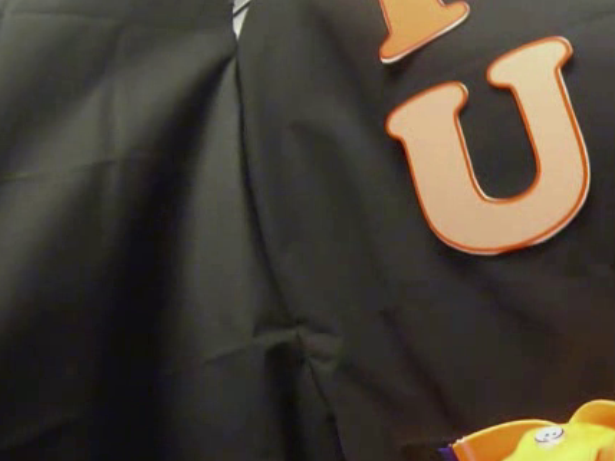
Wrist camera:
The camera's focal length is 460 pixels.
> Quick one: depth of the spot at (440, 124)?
637 mm
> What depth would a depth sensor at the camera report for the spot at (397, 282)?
672 mm
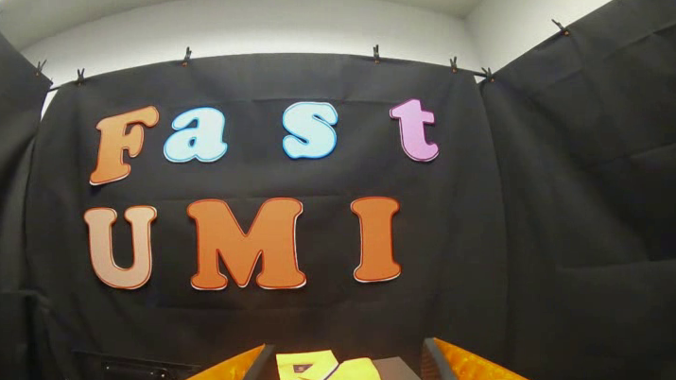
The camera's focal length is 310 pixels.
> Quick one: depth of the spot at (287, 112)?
1168 mm
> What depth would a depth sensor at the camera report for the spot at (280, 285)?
952 mm
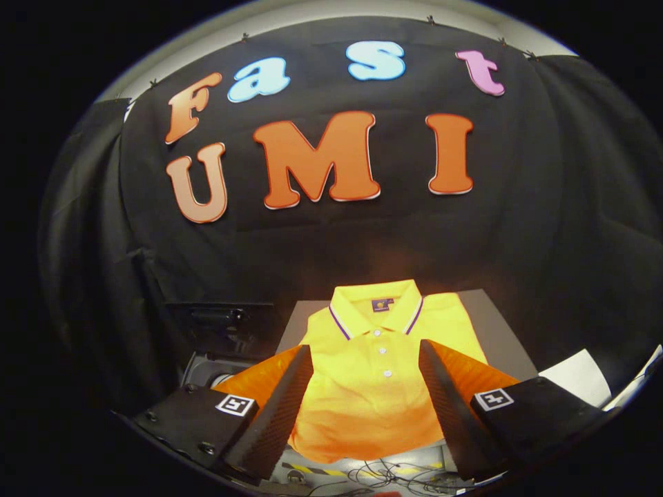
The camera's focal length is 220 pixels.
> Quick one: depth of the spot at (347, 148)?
650 mm
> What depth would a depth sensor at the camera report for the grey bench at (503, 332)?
240 mm
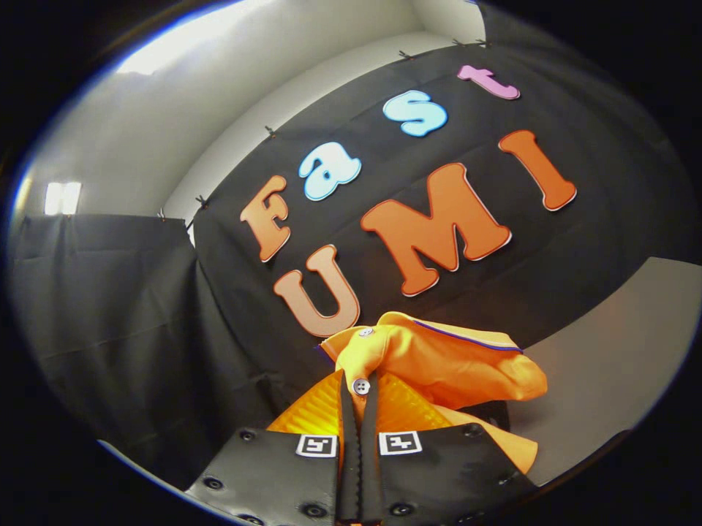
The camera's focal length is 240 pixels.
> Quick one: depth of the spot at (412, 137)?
681 mm
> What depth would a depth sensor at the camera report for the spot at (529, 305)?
539 mm
